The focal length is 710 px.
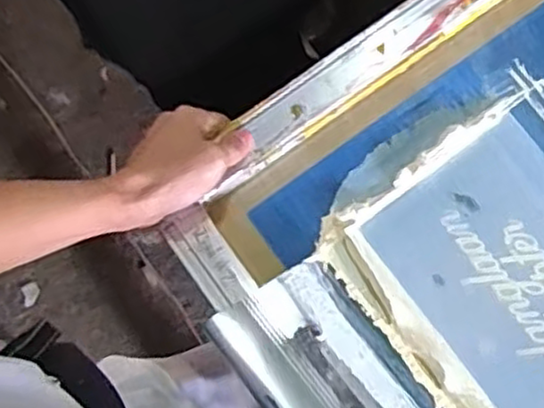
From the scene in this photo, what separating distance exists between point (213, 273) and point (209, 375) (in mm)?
222

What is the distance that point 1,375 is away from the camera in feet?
1.294

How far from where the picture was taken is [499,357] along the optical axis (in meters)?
0.554

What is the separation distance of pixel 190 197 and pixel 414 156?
0.192 m

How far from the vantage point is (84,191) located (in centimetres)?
52.5

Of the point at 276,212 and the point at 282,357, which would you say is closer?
the point at 282,357

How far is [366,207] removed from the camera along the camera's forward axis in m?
0.593

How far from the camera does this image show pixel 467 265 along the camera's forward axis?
0.575 m

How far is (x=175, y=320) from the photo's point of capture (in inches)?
60.82

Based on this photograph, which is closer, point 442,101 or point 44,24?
point 442,101

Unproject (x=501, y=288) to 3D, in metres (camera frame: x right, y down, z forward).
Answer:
(0.191, 0.070, 0.566)

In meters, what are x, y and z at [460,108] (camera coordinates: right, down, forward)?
(0.165, -0.083, 0.607)

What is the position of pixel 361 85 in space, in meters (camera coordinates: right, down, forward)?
(0.078, -0.101, 0.605)

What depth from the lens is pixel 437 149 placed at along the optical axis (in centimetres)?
59.9

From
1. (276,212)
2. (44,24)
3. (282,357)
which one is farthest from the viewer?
(44,24)

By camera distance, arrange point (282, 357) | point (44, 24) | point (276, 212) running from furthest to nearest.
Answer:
point (44, 24)
point (276, 212)
point (282, 357)

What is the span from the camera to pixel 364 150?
60.9 centimetres

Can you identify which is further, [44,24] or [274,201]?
[44,24]

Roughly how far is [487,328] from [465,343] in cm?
2.2

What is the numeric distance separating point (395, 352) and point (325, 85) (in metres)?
0.230

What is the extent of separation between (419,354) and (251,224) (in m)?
0.177

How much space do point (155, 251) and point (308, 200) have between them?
100.8cm

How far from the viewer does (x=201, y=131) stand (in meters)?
0.559
